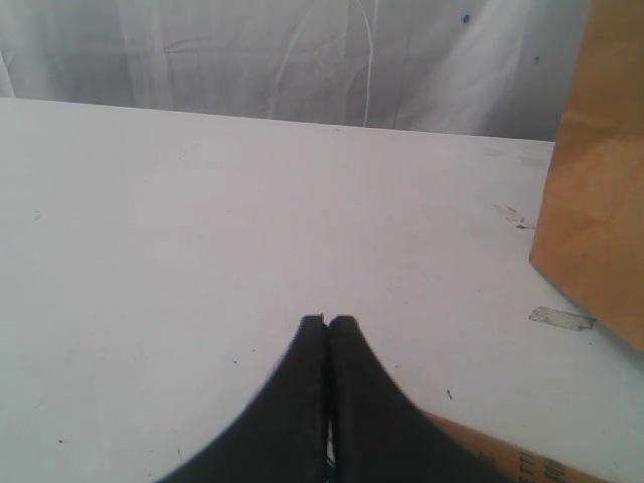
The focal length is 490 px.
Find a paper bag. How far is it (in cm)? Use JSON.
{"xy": [589, 236], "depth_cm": 39.3}
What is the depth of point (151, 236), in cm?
44.6
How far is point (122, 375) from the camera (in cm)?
31.5
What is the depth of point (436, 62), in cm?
76.6
